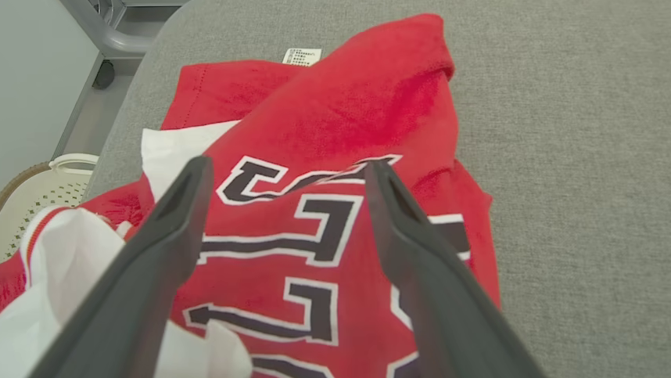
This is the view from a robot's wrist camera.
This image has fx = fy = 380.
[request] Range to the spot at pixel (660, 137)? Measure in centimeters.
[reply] 22.8 centimeters
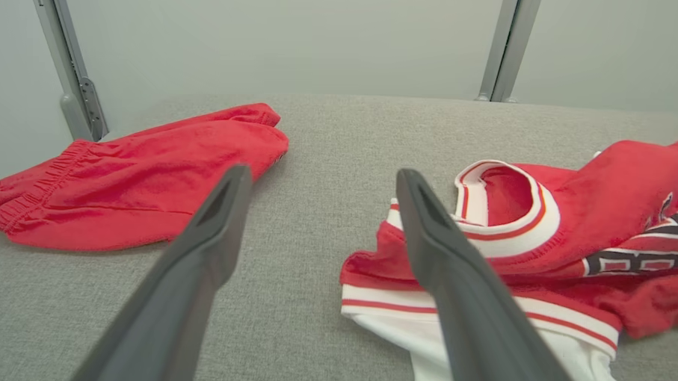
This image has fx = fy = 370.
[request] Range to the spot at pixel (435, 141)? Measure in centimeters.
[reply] 38.9 centimeters
